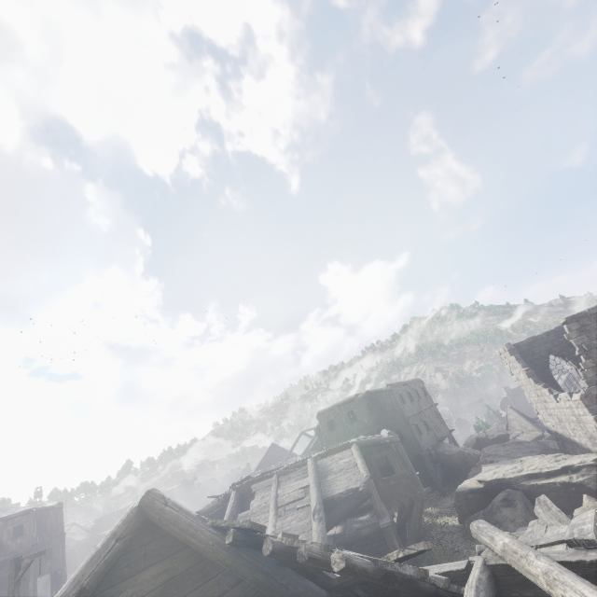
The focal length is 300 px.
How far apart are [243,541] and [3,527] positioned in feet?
121

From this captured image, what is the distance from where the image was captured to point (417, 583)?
503 cm

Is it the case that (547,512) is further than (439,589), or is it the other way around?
(547,512)

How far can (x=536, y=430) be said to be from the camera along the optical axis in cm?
3488

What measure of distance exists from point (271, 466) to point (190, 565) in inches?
1622

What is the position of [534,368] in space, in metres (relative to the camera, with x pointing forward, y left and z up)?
(21.70, -17.13, -5.12)

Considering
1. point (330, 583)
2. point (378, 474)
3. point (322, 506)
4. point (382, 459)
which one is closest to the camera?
point (330, 583)

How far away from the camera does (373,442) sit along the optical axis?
53.1 ft

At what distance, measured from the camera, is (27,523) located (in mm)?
27547

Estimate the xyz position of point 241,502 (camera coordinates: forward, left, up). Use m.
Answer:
(16.27, 3.13, -11.11)

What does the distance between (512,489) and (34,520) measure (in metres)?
39.4

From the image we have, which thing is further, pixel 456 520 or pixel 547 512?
pixel 456 520

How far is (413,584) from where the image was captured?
4934mm

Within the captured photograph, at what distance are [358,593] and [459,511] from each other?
14.5m

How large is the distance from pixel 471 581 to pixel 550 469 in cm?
1399

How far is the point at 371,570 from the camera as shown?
4.27 meters

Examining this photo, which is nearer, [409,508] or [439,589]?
[439,589]

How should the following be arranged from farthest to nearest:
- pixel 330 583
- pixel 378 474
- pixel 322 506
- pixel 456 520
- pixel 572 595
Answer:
pixel 456 520 → pixel 378 474 → pixel 322 506 → pixel 330 583 → pixel 572 595

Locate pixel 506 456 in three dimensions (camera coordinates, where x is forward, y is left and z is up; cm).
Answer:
(1997, -1395, -1058)

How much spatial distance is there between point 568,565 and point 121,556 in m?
7.70

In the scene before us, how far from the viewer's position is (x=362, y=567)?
13.6 feet

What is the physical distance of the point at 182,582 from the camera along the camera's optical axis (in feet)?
18.9

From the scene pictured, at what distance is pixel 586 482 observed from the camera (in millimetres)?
13359
